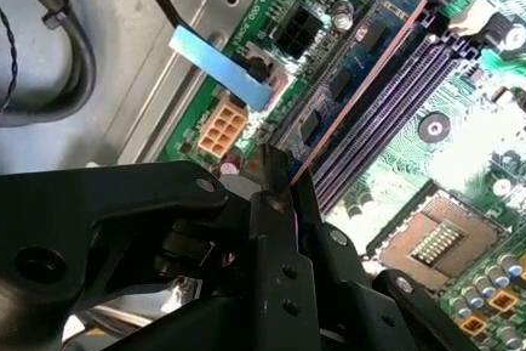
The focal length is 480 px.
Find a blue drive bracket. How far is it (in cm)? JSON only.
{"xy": [228, 73], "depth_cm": 14.9}
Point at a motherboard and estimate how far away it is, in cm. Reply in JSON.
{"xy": [446, 51], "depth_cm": 15.8}
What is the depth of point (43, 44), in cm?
17.6
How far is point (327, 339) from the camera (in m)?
0.090
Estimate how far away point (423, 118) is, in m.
0.177
